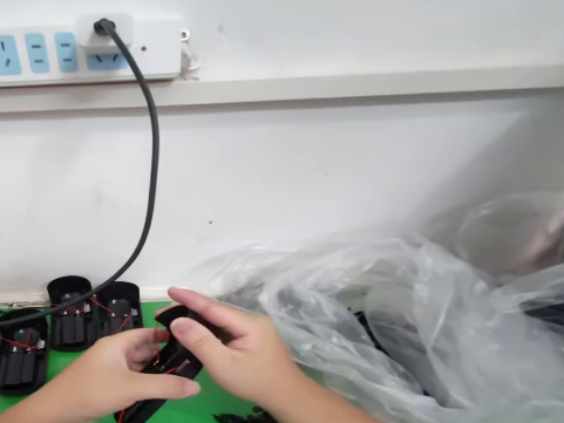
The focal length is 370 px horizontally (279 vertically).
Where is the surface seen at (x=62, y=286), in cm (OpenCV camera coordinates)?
(-27.9, 12.2, 42.7)

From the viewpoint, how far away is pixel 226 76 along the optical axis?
40.3 centimetres

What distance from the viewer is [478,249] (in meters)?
0.587

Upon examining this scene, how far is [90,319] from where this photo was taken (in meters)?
0.404

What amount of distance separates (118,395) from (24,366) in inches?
7.18

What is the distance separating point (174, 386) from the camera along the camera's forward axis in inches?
9.29

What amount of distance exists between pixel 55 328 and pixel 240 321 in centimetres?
25.8

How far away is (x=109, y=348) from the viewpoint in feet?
0.815

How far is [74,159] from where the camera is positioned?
38.1 cm

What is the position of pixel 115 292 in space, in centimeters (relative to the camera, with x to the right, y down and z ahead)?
(-20.8, 13.5, 45.0)

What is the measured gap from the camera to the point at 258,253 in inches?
19.40

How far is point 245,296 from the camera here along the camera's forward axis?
48.0cm

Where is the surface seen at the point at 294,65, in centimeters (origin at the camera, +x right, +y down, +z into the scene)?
(0.1, -17.4, 43.3)

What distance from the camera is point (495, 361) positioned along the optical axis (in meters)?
0.384
